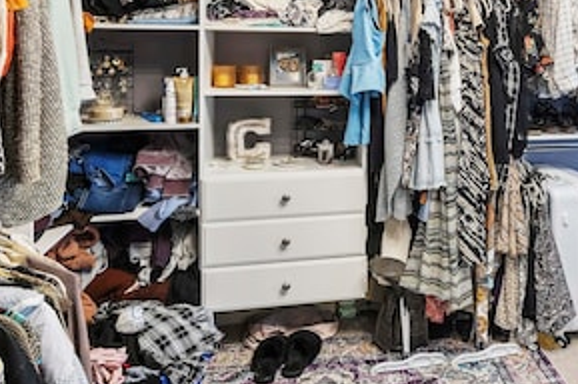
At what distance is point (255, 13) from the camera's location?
2.96 meters

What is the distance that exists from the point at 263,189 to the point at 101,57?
100 centimetres

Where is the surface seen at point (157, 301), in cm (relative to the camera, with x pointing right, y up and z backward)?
(-54, -46, -301)

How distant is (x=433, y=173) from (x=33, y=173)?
166 centimetres

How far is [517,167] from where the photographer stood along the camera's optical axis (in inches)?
113

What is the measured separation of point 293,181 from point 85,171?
0.86 metres

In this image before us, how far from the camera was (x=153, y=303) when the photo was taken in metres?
2.83

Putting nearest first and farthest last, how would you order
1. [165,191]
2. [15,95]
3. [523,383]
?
[15,95]
[523,383]
[165,191]

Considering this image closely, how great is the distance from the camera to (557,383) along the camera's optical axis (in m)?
2.56

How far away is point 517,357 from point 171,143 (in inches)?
72.0

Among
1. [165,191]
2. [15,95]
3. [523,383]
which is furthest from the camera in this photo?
[165,191]

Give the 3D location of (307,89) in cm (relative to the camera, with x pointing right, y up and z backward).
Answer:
(9, 47, -301)

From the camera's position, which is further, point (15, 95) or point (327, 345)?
point (327, 345)

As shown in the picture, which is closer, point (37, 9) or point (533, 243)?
point (37, 9)

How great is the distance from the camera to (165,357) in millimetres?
2592

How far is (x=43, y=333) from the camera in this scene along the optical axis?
5.47 feet

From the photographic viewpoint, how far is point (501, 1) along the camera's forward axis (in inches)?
111

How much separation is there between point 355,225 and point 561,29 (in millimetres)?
1284

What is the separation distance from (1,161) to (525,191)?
2205mm

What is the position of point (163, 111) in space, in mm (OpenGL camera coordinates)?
(-531, 361, -3035)

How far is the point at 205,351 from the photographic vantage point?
2664 millimetres

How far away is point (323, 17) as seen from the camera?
2.92 metres

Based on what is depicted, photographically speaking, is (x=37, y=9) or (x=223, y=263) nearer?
(x=37, y=9)
